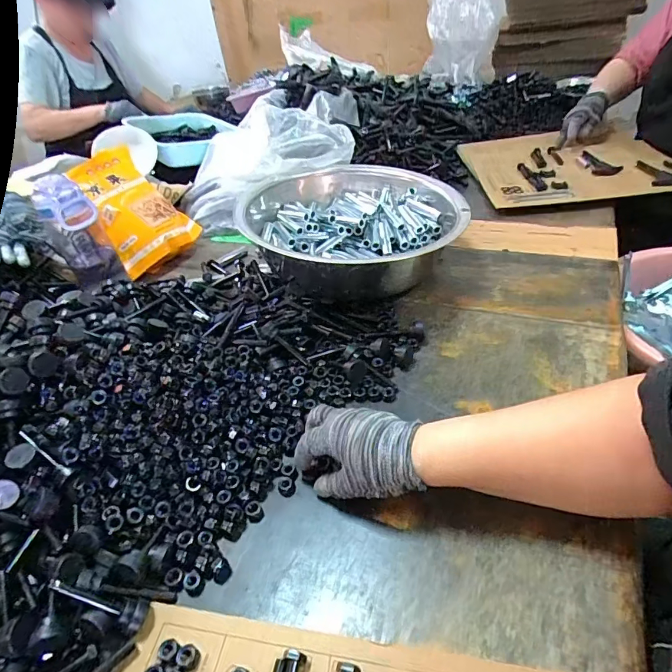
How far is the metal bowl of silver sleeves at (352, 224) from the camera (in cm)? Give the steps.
Edges: (235, 224), (471, 213)
Physical size ≈ 38.1 cm
Size in pixels = √((471 − 235)² + (224 − 213)²) = 236 px
Focal length ≈ 440 px
Distance = focal length × physical size ÷ size in pixels = 440 × 38.1 ÷ 236 = 71.0 cm
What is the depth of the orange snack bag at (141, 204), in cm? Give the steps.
Edges: (100, 151), (170, 259)
Physical size ≈ 24.2 cm
Size in pixels = √((170 − 100)² + (259 − 151)²) = 129 px
Distance = focal length × physical size ÷ size in pixels = 440 × 24.2 ÷ 129 = 82.5 cm
